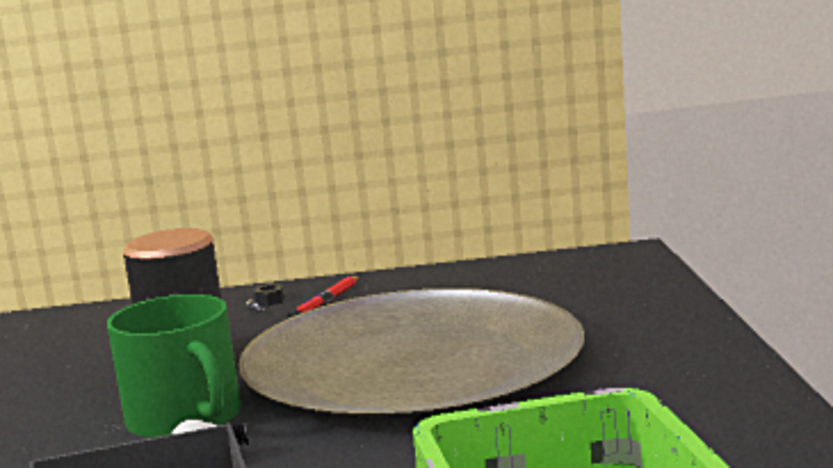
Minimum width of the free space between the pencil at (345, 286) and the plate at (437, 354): 3.1 cm
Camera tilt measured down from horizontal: 15 degrees
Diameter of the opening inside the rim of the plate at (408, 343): 25.9 cm
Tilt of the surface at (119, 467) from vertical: 0 degrees
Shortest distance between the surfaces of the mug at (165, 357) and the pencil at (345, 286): 15.1 cm
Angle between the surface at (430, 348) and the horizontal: 0 degrees
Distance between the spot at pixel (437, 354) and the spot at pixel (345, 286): 21.1 cm
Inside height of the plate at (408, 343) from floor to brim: 1.6 cm
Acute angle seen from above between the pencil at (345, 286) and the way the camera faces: 29 degrees
